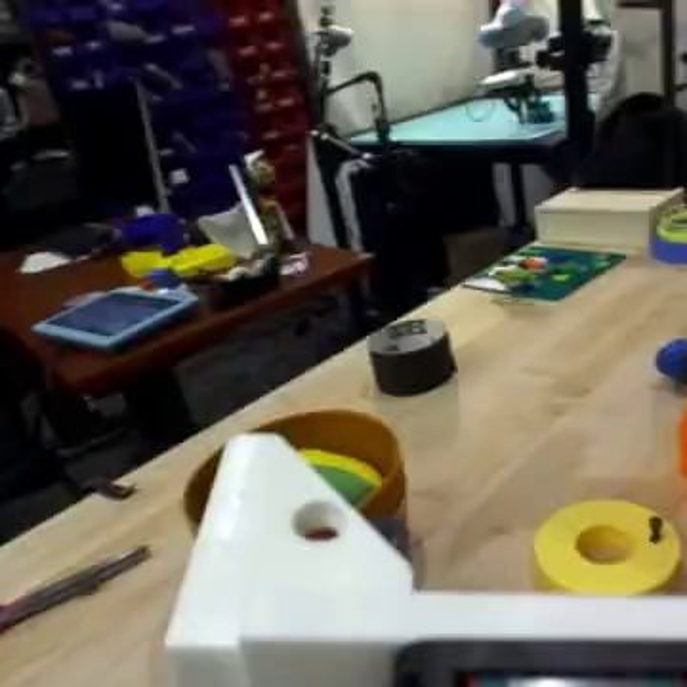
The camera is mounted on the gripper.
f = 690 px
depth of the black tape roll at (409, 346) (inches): 28
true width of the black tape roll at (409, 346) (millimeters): 81
